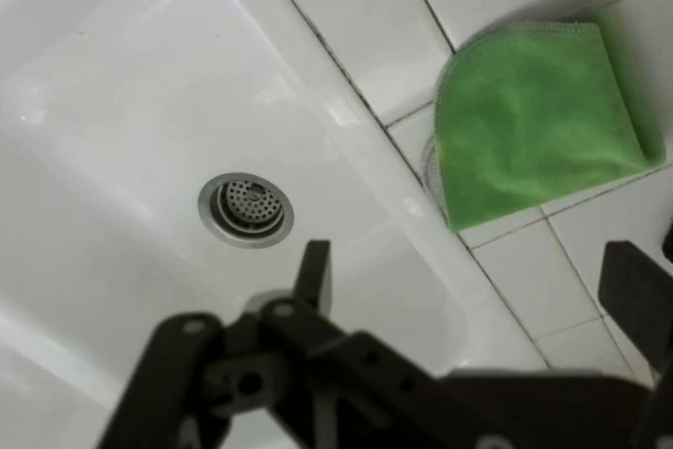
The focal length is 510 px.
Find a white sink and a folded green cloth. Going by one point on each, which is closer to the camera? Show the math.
White sink: pixel (102, 132), depth ≈ 52.2 cm
Folded green cloth: pixel (538, 124), depth ≈ 27.0 cm
Depths: 27.0 < 52.2
Answer: folded green cloth
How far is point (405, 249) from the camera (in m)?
0.558
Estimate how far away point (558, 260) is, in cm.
35.4
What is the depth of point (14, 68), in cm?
46.4
